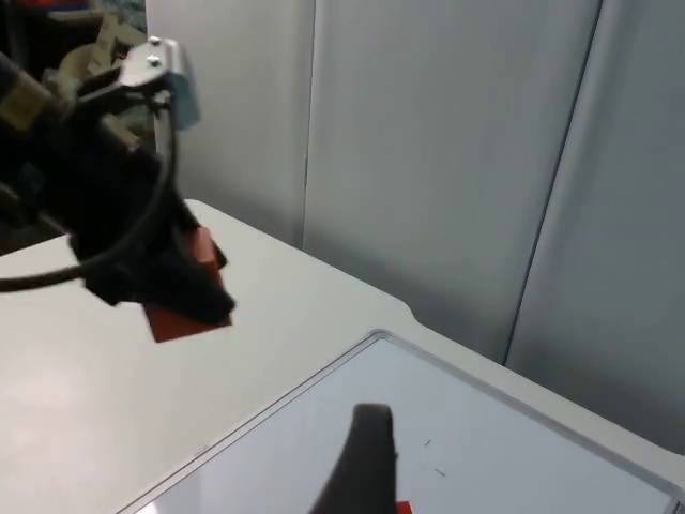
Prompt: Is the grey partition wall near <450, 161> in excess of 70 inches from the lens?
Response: No

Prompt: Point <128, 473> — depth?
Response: About 24.7 inches

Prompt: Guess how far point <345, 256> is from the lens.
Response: About 40.7 inches

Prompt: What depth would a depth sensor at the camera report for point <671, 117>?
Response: About 25.5 inches

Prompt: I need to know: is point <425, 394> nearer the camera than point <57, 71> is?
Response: Yes

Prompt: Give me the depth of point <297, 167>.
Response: About 40.8 inches

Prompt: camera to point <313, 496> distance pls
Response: About 24.1 inches

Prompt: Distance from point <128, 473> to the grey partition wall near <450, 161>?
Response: About 20.6 inches

